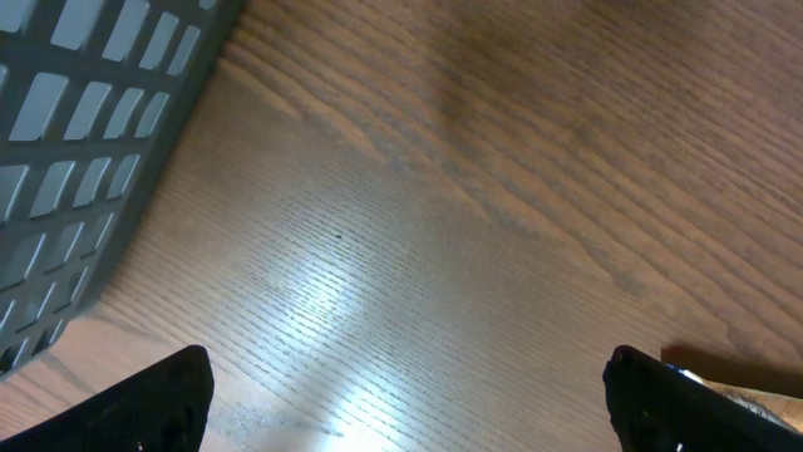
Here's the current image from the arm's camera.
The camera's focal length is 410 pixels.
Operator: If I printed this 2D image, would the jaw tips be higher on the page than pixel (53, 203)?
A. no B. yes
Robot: A
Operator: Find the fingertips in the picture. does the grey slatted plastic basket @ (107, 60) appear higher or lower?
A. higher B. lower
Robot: A
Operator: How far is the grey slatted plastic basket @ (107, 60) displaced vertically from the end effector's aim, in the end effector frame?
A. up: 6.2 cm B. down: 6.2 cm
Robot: A
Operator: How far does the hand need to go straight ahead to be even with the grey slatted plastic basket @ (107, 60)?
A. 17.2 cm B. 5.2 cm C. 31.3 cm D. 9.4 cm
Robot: D
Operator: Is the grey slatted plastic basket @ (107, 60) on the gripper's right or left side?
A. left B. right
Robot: A
